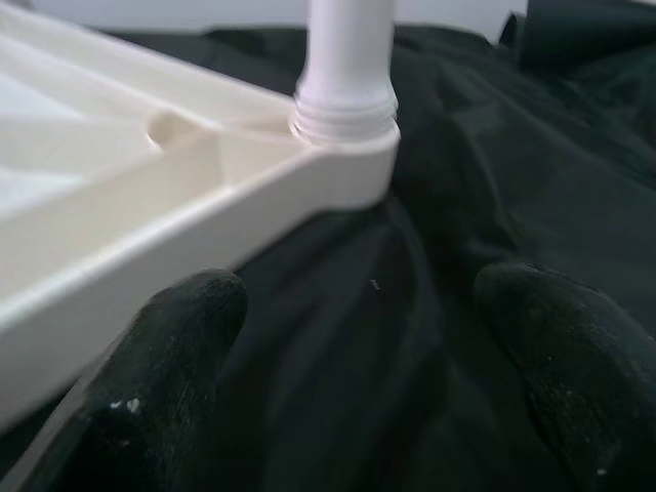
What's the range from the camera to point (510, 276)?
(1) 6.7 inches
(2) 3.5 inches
(2) 3.5 inches

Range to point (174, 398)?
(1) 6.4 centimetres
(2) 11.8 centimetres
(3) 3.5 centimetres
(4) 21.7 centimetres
(1) 6.4 centimetres

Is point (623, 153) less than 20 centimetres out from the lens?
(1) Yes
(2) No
(2) No

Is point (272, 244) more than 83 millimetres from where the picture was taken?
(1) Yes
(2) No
(1) Yes

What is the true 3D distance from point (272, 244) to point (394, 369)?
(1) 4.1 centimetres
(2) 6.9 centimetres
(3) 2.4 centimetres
(2) 6.9 centimetres

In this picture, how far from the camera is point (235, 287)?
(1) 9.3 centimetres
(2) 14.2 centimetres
(1) 9.3 centimetres

